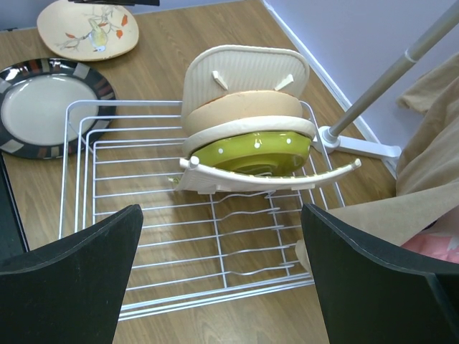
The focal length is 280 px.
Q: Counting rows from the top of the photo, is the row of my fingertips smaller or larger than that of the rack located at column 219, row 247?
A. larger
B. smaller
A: B. smaller
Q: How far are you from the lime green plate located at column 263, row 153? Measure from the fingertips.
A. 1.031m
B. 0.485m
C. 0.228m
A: C. 0.228m
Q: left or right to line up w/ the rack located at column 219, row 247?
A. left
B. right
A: A. left
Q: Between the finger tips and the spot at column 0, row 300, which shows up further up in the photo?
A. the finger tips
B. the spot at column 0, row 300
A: A. the finger tips
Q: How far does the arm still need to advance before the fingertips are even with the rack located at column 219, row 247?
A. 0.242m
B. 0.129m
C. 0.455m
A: B. 0.129m
